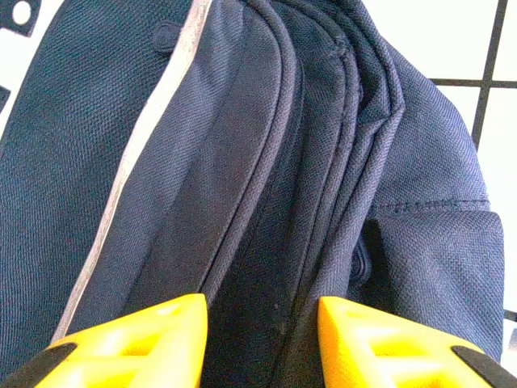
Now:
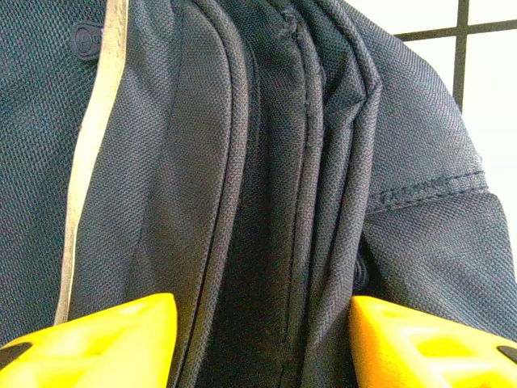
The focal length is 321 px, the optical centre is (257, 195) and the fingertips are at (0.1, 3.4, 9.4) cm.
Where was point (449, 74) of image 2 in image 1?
[470, 118]
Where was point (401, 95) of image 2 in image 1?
[425, 126]
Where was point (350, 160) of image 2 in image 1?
[366, 164]
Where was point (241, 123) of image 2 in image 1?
[283, 116]
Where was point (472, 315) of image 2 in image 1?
[463, 310]
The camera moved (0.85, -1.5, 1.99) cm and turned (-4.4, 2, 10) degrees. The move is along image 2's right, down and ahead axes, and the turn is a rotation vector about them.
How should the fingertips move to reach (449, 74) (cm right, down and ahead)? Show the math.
Match in image 1: (470, 118)
Lens distortion: small
With the camera's turn undone = (470, 118) rotated by (4.4, -2, -10) degrees = (441, 58)
Shift in y = 58 - 74 = -16 px
Pixels from centre = 58 - 195 = -137 px
Depth = (focal length * move down - pixels from centre * move ahead) / shift = (321 * (-1.5) - (-137) * 1.99) / (-16) = (-481.5 - (-272.63)) / (-16) = -208.87 / (-16) = 13.1 cm
Right of the camera: about 8.0 cm
Down from the camera: about -5.0 cm
Offset = (right, down, depth) - fingertips = (8.0, -5.0, 13.1) - (0.1, 3.4, 9.4) = (7.9, -8.4, 3.7) cm
Would the fingertips close on that exact spot? no
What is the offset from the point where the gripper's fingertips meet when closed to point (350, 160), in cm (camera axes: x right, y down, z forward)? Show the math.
Match in image 1: (366, 164)
Lens distortion: small
With the camera's turn undone = (366, 164) rotated by (4.4, -2, -10) degrees = (346, 122)
Shift in y = 122 - 160 = -38 px
Pixels from centre = 122 - 195 = -73 px
Depth = (focal length * move down - pixels from centre * move ahead) / shift = (321 * (-1.5) - (-73) * 1.99) / (-38) = (-481.5 - (-145.27)) / (-38) = -336.23 / (-38) = 8.8 cm
Right of the camera = (x - centre x) * depth / focal length = (350 - 257) * 8.8 / 321 = 2.5 cm
Down from the camera = (y - centre y) * depth / focal length = (160 - 195) * 8.8 / 321 = -1.0 cm
Offset = (right, down, depth) - fingertips = (2.5, -1.0, 8.8) - (0.1, 3.4, 9.4) = (2.4, -4.4, -0.6) cm
Would the fingertips close on that exact spot? no
